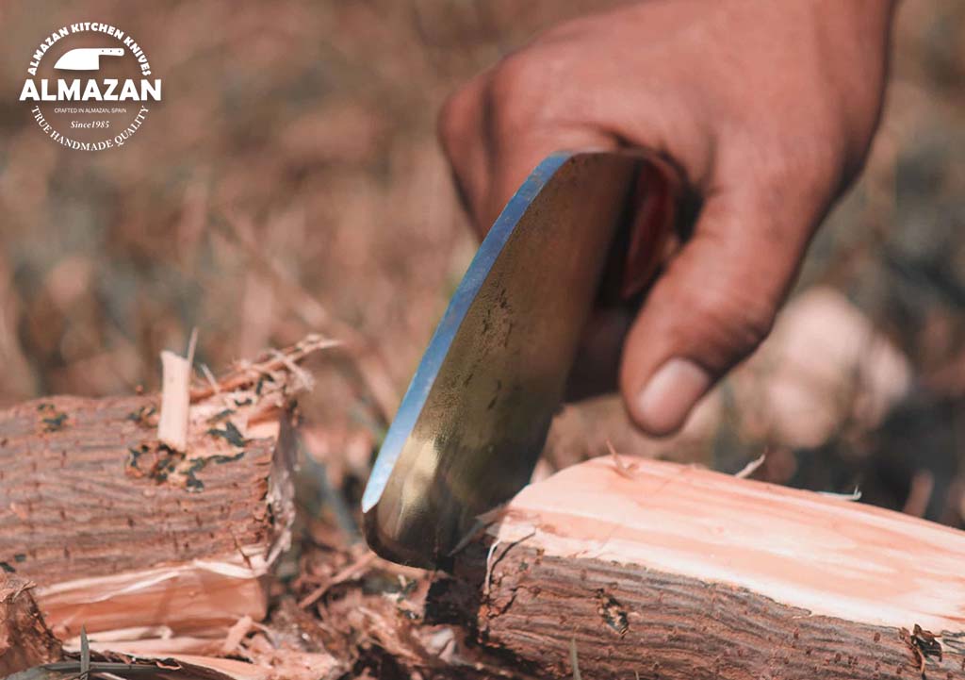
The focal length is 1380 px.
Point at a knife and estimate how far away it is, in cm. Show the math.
Pixel: (515, 346)
Edge pixels: (385, 555), (634, 152)
Apparent span = sqrt((634 - 385)^2 + (555 - 152)^2) = 474 px
Physical span ≈ 12.0 cm
Distance from the camera = focal length * physical span / apparent span = 1380 * 12.0 / 474 = 34.9 cm
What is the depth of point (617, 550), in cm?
34.6
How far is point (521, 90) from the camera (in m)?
0.448
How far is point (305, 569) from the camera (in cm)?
40.1
